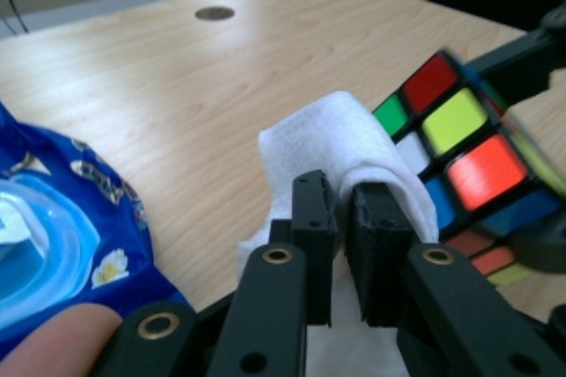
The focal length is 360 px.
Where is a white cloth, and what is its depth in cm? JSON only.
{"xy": [330, 139], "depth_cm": 10.9}
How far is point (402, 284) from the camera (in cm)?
7.8
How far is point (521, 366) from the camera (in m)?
0.049
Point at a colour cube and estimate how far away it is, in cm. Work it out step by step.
Pixel: (441, 116)
Edges: (402, 84), (516, 227)
Span in pixels = sqrt((516 - 402)^2 + (227 - 84)^2) = 183 px
True span ≈ 6.5 cm
Distance from the camera = focal length * true span / span in pixels = 360 * 6.5 / 183 = 12.8 cm
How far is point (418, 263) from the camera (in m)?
0.069
